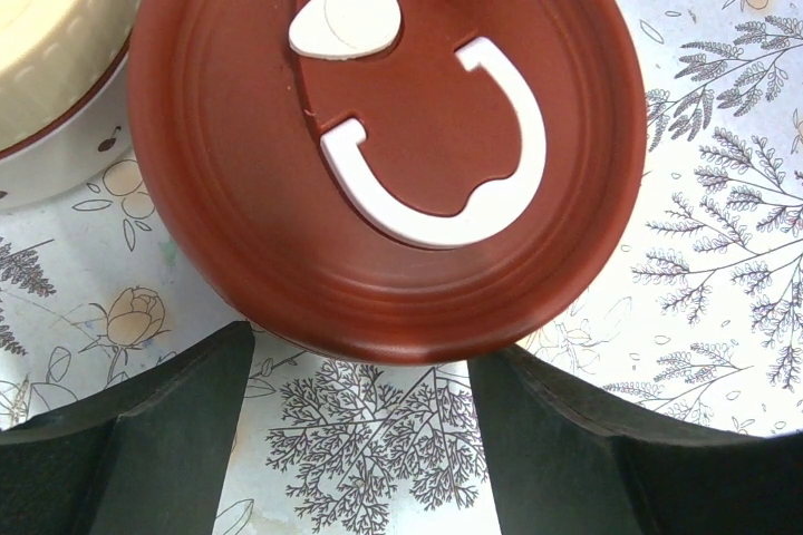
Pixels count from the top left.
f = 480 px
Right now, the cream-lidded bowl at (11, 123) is 101 millimeters from the gripper tips.
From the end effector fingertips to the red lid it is 64 millimeters.
